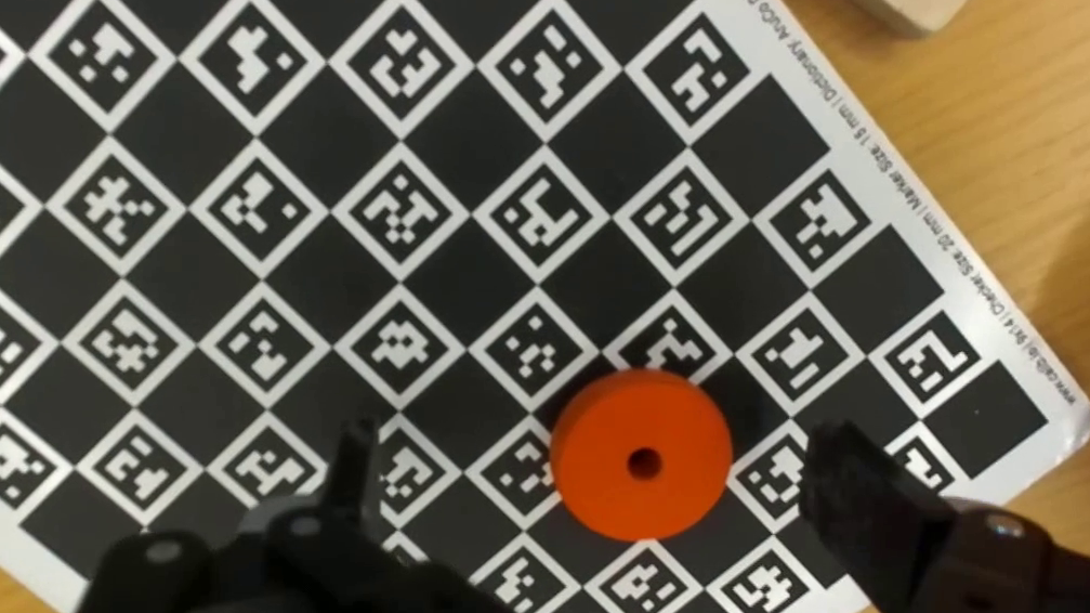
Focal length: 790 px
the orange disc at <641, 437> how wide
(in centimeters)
Just about 3.7 cm.
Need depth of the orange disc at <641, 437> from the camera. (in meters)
Approximately 0.162 m.
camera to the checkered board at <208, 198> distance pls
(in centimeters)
I'd say 15.8 cm.
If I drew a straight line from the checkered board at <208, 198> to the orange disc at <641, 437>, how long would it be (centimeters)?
It's about 9.9 cm.
